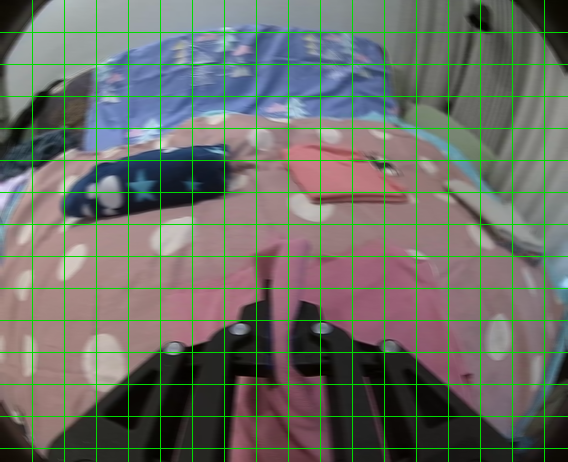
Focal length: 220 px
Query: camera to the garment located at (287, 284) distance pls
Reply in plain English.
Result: The garment located at (287, 284) has a depth from the camera of 4.1in.
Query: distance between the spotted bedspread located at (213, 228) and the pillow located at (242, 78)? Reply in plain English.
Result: In the real scene, the spotted bedspread located at (213, 228) and the pillow located at (242, 78) are separated by 31.3in, point to point.
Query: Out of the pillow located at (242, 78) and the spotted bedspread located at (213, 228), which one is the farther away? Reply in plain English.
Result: Checking the pillow located at (242, 78) against the spotted bedspread located at (213, 228), the farther from the camera turns out to be the pillow.
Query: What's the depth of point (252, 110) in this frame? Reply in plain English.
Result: From the look of it, point (252, 110) is 31.4in from the camera.
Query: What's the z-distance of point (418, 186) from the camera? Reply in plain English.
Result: In this image, the depth of point (418, 186) is roughly 18.5in.
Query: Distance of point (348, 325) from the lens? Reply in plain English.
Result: Looking through the camera, point (348, 325) is about 7.8in away.
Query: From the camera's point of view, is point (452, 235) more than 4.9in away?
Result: Yes
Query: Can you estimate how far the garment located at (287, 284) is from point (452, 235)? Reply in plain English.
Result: The distance of point (452, 235) from the garment located at (287, 284) is about 13.5in.
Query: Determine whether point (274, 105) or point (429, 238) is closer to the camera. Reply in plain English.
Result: Of the two, point (274, 105) and point (429, 238), the one nearest the camera is point (429, 238).
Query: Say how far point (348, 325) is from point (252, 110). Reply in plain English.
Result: A string stretched from point (348, 325) to point (252, 110) would measure 34.0in.
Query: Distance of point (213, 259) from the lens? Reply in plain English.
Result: The distance between the lens and point (213, 259) is 9.8in.
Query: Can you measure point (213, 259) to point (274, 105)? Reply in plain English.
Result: Taking depth into account, point (213, 259) and point (274, 105) are 31.3in apart.
